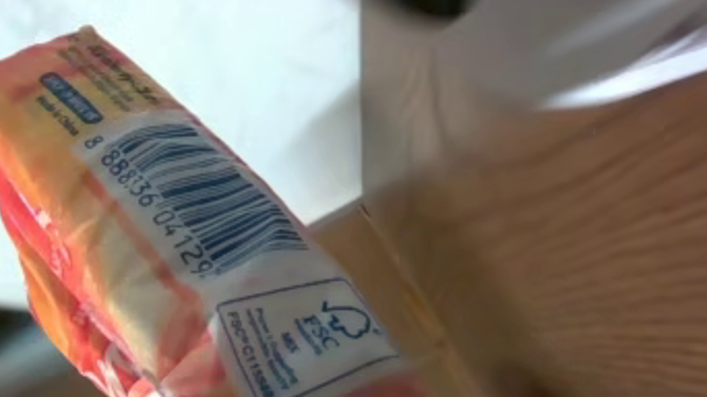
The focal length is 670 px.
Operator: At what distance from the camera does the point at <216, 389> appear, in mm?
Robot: 66
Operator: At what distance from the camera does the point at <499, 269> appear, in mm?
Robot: 402
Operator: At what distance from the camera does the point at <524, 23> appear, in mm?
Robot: 217
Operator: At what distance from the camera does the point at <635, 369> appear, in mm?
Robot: 281
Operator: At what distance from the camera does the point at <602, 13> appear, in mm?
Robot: 177
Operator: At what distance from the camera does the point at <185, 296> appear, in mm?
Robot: 70
